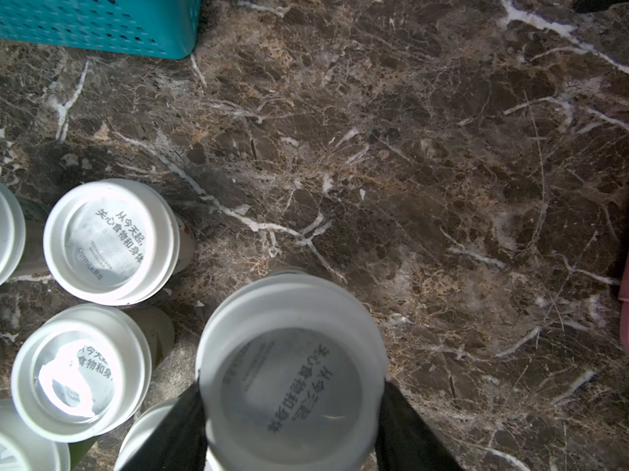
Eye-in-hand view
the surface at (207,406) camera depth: 8.8 cm
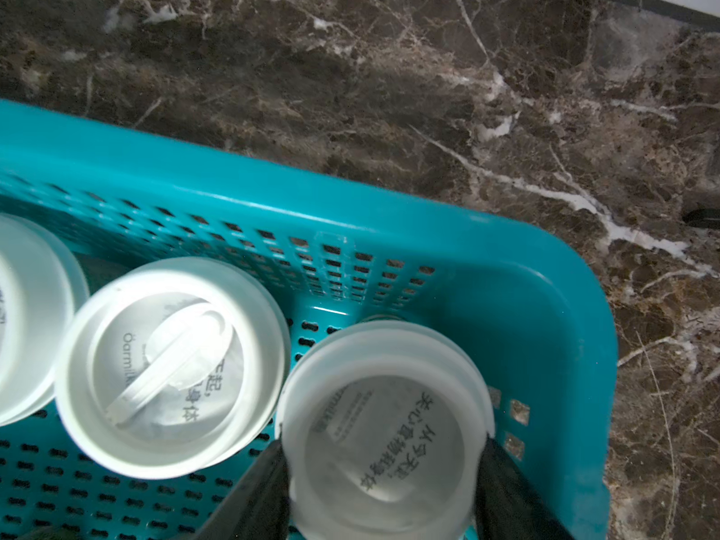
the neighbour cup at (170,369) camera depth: 11.1 cm
